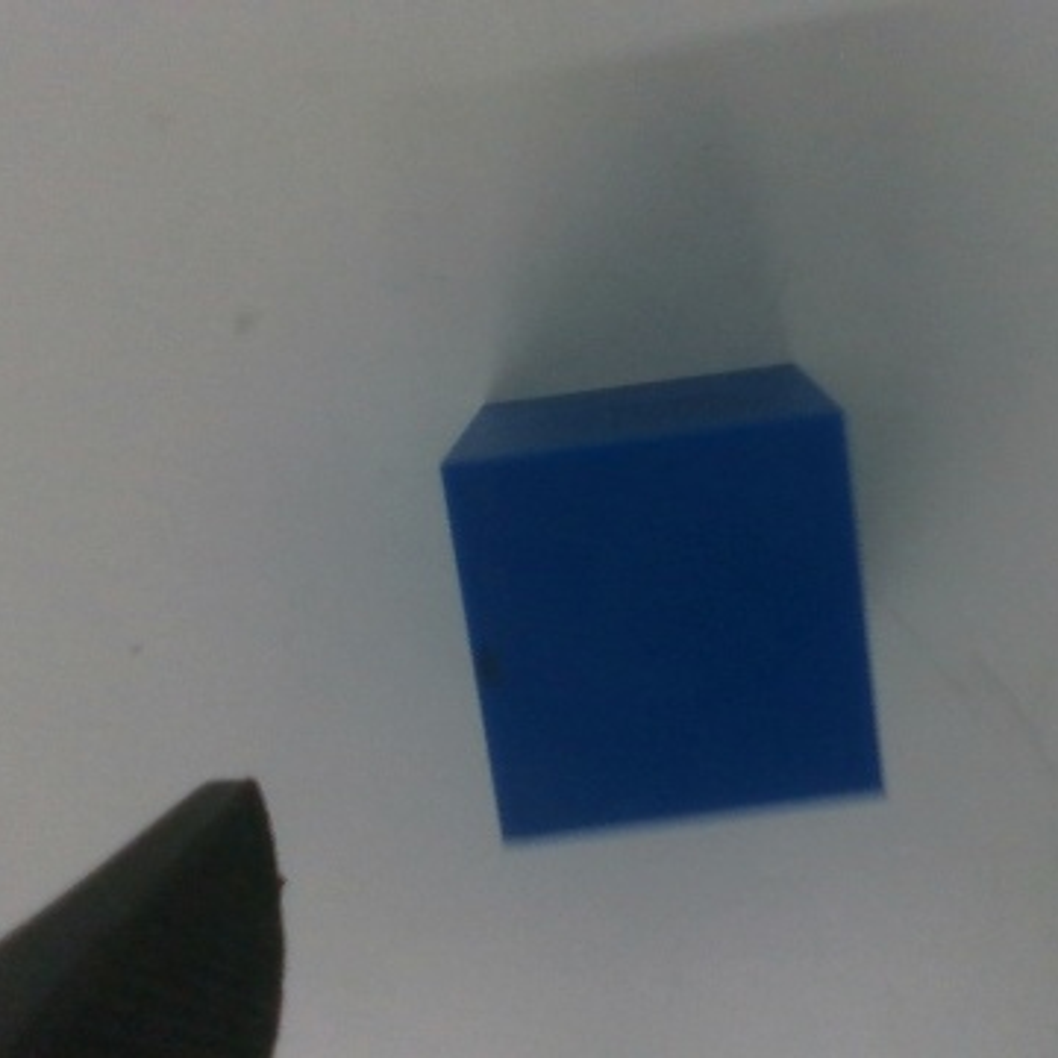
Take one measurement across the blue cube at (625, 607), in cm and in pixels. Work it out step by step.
True size ≈ 4.8 cm
Opposite edges: (469, 628), (859, 576)
Size in the image = √((859 - 469)² + (628 - 576)²) = 393 px
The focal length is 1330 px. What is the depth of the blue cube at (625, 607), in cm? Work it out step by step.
Depth = focal length · true size / size in the image = 1330 · 4.8 / 393 = 16.2 cm
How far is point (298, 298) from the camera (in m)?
0.206
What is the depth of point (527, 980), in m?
0.231
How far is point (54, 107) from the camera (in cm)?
20.0
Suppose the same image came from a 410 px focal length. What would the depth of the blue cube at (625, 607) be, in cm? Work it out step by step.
Depth = focal length · true size / size in the image = 410 · 4.8 / 393 = 5.0 cm
